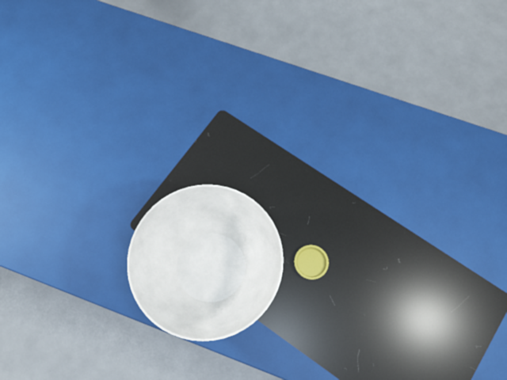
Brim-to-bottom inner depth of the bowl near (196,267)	97 millimeters
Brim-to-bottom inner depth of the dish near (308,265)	7 millimeters
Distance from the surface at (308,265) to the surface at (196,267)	188 millimeters
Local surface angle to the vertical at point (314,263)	90 degrees
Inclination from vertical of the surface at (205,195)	22 degrees
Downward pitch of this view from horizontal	74 degrees
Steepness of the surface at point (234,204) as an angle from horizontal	64 degrees
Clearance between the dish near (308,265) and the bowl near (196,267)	58 millimeters
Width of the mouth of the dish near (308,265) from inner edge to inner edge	50 millimeters
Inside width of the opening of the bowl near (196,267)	223 millimeters
